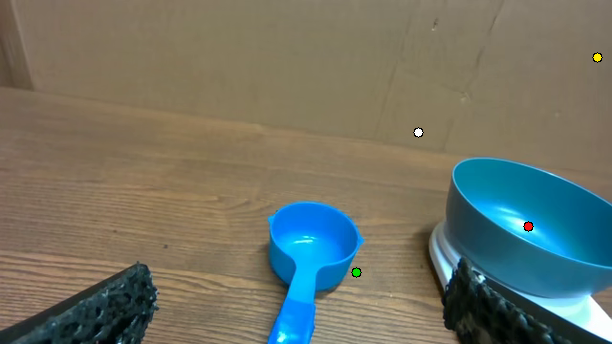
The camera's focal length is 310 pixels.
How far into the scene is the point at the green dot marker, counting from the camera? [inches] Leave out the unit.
12.5
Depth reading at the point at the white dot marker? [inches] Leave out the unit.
24.6
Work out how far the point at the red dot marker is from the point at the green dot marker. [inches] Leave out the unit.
8.7
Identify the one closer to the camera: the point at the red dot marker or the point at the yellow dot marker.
point at the red dot marker
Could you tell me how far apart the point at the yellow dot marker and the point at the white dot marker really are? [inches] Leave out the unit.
12.8
